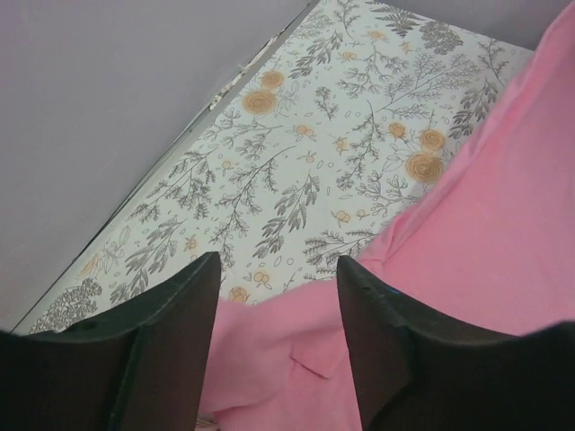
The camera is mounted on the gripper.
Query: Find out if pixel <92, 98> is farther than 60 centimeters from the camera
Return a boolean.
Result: false
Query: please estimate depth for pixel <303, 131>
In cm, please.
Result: Its depth is about 39.5 centimeters.
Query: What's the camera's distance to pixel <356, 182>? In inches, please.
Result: The depth is 14.3 inches.
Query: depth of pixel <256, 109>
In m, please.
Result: Somewhere near 0.413 meters.
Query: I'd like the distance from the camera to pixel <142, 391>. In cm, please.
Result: Looks like 6.8 centimeters.
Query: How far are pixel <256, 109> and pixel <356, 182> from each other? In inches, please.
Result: Roughly 5.9 inches.
